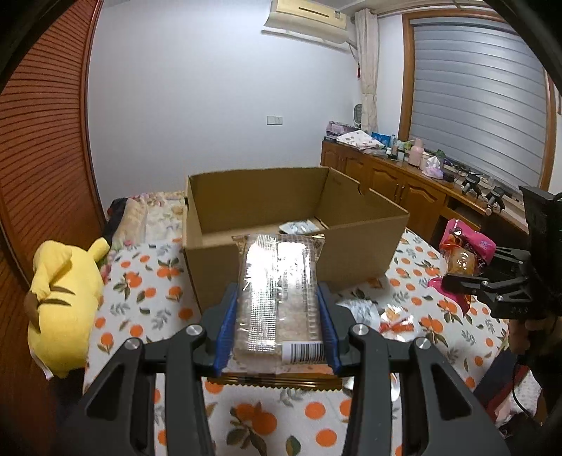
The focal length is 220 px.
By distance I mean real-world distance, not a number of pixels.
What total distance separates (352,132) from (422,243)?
1821 mm

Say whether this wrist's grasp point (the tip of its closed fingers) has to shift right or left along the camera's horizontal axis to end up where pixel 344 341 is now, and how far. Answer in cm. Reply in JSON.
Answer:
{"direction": "right", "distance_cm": 2.5}

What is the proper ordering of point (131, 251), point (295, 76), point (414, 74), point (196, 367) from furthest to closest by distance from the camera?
point (295, 76)
point (414, 74)
point (131, 251)
point (196, 367)

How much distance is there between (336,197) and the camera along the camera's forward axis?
0.438 metres

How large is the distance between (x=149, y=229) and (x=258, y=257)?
3.147ft

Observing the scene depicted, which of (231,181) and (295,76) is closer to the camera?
(231,181)

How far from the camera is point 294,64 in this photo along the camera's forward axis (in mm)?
1678

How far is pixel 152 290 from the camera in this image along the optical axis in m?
0.279

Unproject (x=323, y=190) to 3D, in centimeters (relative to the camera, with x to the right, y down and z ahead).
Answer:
(9.9, -9.8, 47.7)

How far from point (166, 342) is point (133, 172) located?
2.169 m

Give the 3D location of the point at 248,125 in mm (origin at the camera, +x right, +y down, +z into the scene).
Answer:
(-297, -1040, 1884)

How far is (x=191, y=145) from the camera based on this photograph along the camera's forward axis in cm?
177.7

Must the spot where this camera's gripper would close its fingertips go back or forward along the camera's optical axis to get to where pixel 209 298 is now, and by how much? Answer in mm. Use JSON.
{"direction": "forward", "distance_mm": 88}

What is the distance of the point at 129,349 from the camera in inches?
2.24

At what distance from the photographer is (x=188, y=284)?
11.85 inches

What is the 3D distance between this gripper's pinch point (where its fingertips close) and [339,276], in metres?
0.176

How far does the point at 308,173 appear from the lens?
0.444 meters

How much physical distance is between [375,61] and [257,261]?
2447 millimetres

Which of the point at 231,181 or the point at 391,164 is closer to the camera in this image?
the point at 231,181

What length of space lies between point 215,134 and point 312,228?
1792mm

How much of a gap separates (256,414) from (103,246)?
69.3cm

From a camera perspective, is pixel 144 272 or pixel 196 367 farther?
pixel 144 272

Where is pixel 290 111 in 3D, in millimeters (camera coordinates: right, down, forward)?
(114, -1237, 1948)

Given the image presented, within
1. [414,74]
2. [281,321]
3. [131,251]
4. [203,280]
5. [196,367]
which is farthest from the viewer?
[414,74]

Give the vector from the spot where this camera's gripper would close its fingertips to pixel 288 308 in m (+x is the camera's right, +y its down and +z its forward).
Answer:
(0.005, 0.002, -0.029)

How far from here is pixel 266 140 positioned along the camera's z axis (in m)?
2.035

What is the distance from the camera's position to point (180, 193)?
4.182ft
